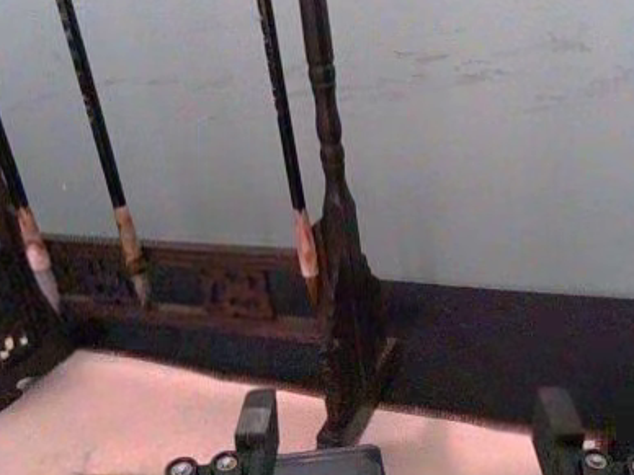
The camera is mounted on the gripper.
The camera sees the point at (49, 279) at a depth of 44.7cm.
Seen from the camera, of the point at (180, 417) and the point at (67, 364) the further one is the point at (67, 364).
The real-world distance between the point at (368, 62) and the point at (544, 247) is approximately 18.9cm.
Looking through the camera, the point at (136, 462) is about 38.8cm away.
